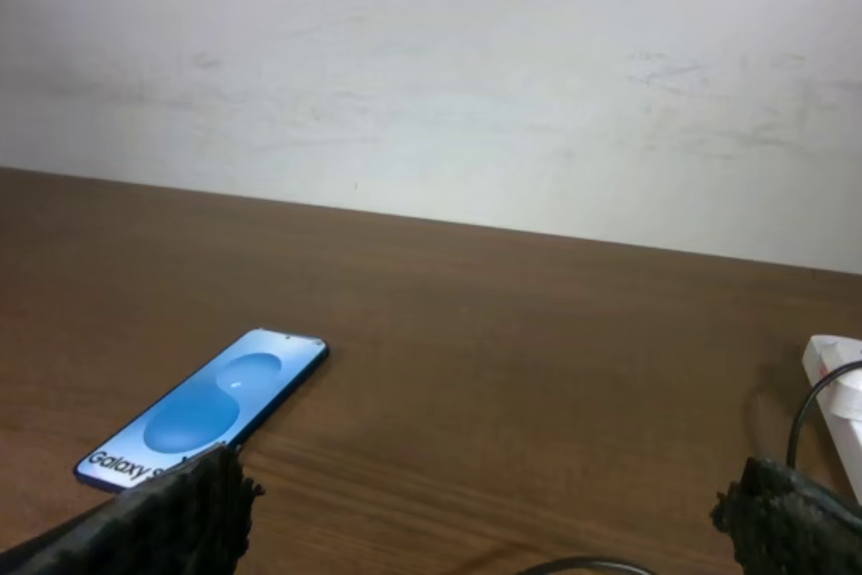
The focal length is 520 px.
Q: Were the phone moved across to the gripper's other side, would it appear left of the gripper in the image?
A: No
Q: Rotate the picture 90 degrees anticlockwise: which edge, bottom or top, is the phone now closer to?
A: Bottom
